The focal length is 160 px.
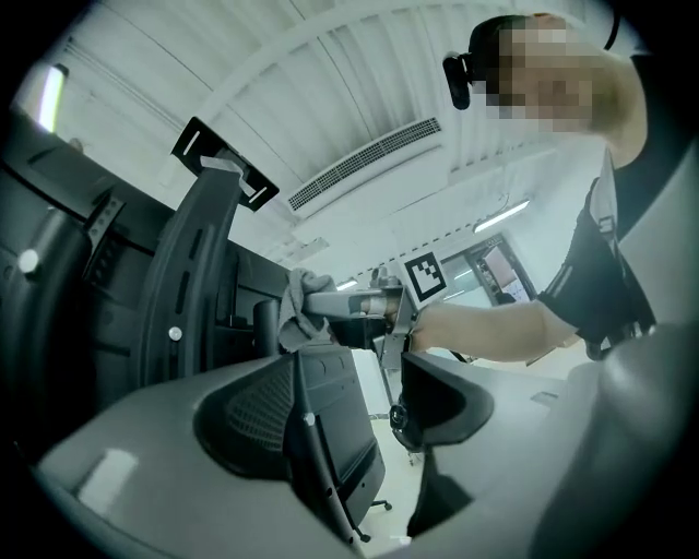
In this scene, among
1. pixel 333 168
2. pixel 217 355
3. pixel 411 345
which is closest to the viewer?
pixel 217 355

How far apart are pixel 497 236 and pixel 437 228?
5.420 feet

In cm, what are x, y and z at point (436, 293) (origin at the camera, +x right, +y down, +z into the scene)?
(11.3, 2.2, 19.3)

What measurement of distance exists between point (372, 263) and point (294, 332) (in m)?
3.27

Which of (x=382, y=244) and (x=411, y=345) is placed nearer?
(x=411, y=345)

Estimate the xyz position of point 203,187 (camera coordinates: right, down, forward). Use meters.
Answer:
(-0.203, -0.126, 0.173)

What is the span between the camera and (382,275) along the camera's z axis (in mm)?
237

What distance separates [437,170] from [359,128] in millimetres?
775

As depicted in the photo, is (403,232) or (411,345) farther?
(403,232)

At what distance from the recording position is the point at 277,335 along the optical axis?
16.6 cm

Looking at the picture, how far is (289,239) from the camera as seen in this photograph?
1.70 meters

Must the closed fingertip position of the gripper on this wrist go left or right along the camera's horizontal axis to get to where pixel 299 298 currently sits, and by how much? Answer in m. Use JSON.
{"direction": "left", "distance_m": 0.060}

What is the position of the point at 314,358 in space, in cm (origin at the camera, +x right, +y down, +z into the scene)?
(-5.6, 14.0, 25.9)

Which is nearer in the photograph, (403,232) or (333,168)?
(333,168)

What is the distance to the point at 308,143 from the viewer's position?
1.11m

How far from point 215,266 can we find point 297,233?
5.071ft

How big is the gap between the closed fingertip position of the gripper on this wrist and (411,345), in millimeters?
132

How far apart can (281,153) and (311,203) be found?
0.50m

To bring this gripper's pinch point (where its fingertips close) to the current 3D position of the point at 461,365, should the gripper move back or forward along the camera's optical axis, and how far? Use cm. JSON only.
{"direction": "back", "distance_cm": 5.1}

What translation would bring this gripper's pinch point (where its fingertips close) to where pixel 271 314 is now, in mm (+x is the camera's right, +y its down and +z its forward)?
(-93, -9, 63)

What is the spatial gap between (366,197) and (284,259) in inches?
63.12

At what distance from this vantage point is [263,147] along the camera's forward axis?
103.1 centimetres

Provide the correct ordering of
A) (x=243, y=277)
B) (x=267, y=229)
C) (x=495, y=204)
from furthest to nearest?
(x=495, y=204)
(x=267, y=229)
(x=243, y=277)

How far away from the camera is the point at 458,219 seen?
2590 mm

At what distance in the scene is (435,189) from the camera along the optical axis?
1.45 metres

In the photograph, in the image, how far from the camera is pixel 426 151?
1091 mm

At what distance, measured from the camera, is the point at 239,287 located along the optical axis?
0.935ft
